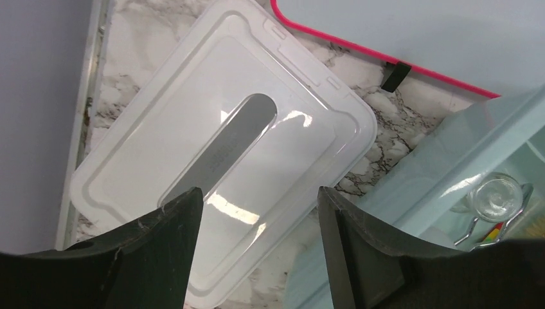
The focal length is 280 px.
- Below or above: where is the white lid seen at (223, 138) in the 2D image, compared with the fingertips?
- above
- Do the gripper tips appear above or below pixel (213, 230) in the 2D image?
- above
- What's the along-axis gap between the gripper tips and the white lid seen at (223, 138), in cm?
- 12.7 cm
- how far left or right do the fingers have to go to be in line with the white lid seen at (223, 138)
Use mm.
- 46 mm left
